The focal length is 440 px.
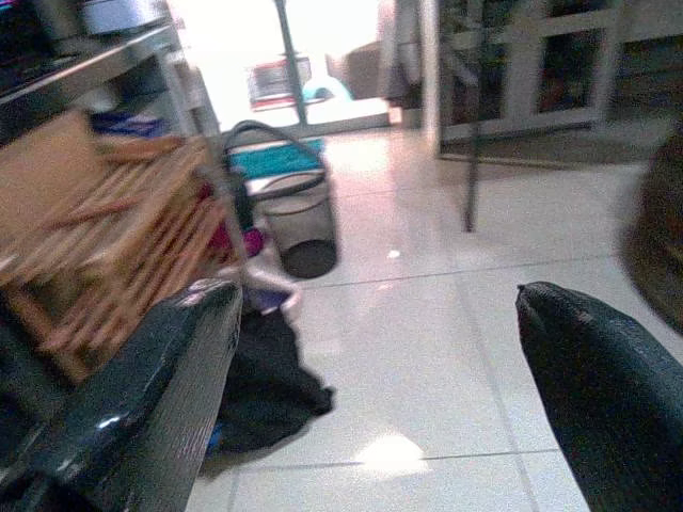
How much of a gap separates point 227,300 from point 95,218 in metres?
0.91

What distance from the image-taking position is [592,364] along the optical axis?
2.90 inches

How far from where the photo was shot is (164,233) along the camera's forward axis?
1096 mm

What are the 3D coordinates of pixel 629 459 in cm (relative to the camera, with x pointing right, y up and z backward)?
(4.3, -3.0, -6.6)

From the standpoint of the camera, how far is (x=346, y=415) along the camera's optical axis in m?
0.94

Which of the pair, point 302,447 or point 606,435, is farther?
point 302,447

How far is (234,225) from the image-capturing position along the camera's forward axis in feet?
3.18

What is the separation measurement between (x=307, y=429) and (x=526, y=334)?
90.9cm

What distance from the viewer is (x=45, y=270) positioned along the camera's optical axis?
767 mm

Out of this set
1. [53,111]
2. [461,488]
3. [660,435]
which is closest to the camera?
[660,435]

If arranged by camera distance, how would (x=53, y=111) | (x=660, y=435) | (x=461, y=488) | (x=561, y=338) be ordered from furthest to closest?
(x=53, y=111)
(x=461, y=488)
(x=561, y=338)
(x=660, y=435)

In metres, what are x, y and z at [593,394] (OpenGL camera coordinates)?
(0.042, -0.023, -0.073)

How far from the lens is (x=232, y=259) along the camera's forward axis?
3.938 feet

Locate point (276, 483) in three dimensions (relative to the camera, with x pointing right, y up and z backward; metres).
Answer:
(-0.134, -0.443, -0.851)

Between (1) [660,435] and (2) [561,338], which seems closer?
(1) [660,435]

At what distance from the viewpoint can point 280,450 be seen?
0.90 metres

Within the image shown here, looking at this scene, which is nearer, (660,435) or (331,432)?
(660,435)

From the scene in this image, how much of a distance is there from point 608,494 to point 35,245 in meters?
1.01

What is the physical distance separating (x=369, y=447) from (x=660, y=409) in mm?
894

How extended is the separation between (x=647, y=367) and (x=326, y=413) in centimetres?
94.6

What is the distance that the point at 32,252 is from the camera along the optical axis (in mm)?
822

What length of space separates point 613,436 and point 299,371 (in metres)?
0.83

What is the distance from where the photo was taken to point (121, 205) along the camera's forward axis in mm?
871
